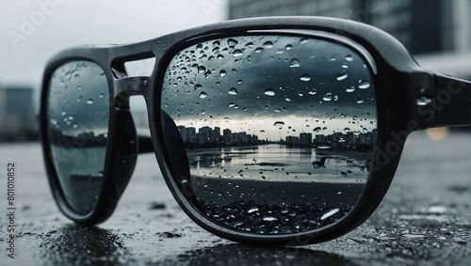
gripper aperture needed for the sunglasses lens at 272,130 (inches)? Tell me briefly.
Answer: The sunglasses lens at 272,130 is roughly 2.3 in across.
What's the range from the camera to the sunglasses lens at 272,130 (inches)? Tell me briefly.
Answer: The sunglasses lens at 272,130 is at a depth of 6.6 in.
